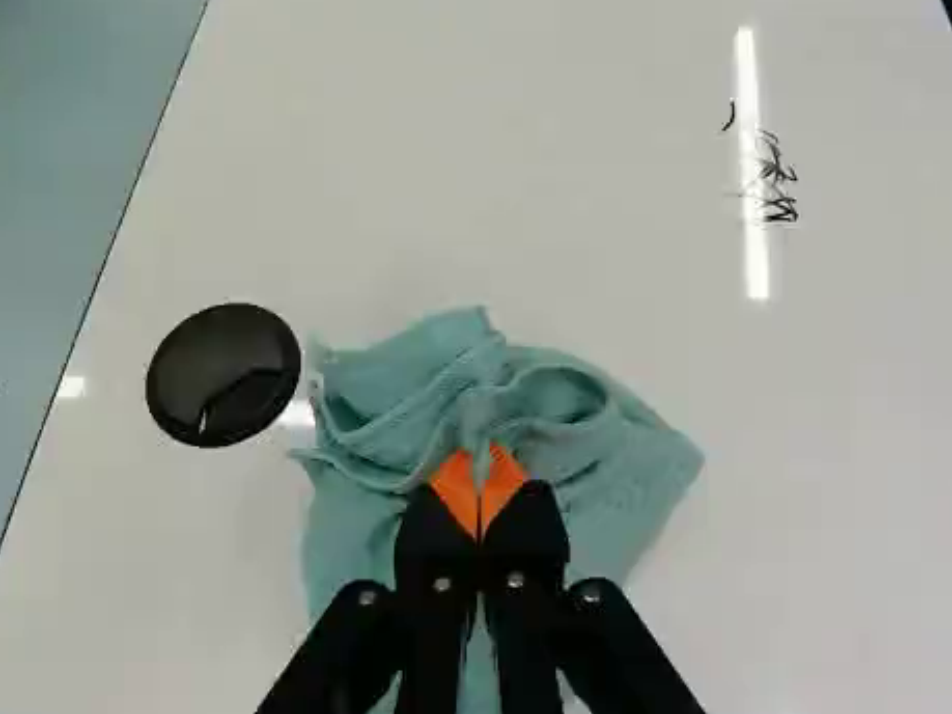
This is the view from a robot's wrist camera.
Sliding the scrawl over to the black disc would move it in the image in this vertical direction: down.
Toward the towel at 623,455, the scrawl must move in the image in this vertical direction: down.
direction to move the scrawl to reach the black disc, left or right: left
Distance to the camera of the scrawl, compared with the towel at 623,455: farther.
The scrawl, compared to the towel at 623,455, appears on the right side in the image.
